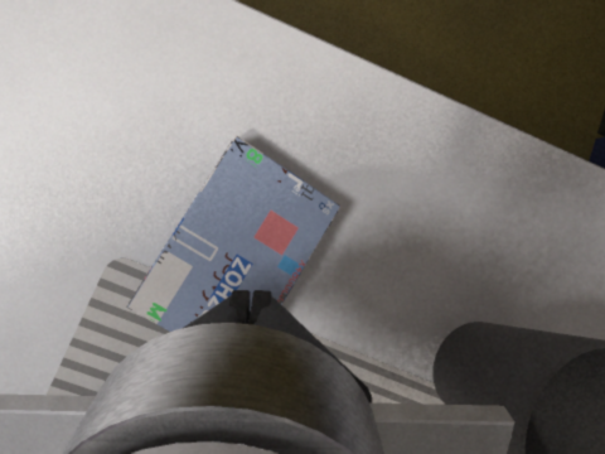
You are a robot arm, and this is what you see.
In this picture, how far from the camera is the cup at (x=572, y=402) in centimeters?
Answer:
Roughly 27 centimetres.
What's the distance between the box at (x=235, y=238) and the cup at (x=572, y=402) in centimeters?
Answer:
It's about 23 centimetres.
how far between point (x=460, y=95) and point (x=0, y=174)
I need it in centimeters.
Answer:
Looks like 132 centimetres.
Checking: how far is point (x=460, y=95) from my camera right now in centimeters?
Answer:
The depth is 131 centimetres.
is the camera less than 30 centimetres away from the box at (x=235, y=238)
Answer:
Yes.
